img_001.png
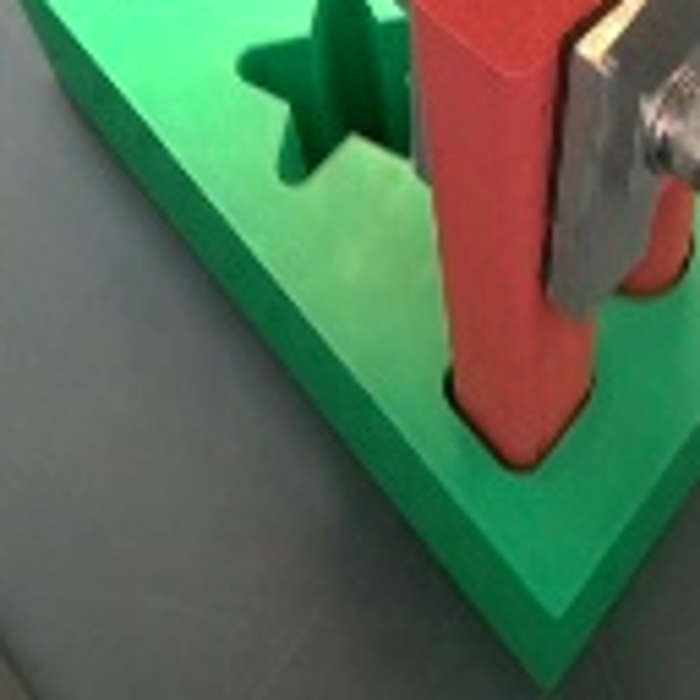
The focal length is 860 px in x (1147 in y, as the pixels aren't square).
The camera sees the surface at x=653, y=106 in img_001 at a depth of 111 mm.
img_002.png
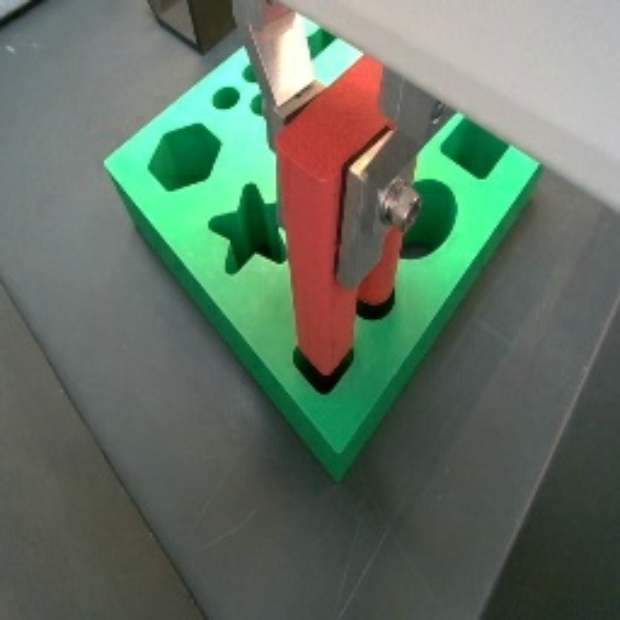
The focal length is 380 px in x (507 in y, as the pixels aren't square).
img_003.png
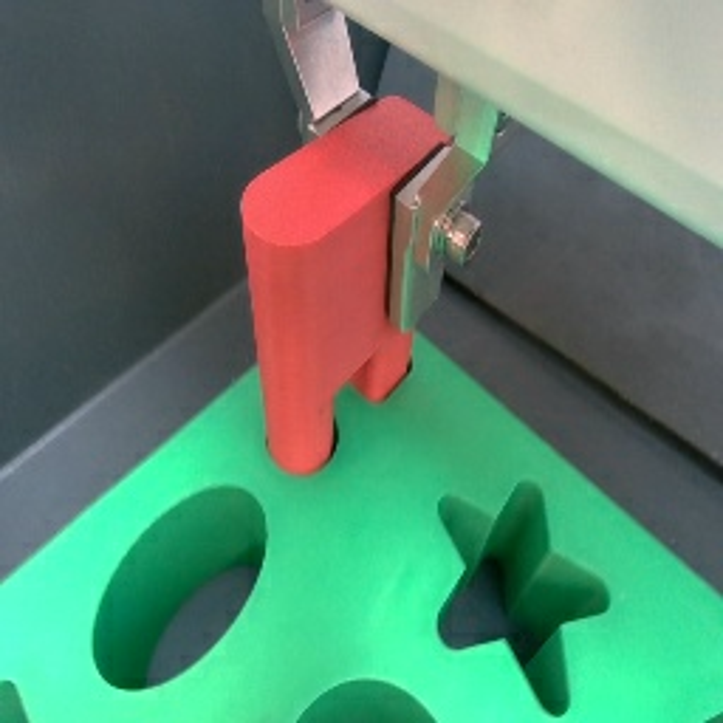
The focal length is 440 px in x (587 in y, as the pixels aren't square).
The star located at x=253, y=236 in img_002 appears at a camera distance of 276 mm.
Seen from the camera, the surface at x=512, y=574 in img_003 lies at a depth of 177 mm.
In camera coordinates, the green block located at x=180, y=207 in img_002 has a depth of 252 mm.
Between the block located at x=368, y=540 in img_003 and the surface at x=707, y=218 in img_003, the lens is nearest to the surface at x=707, y=218 in img_003.
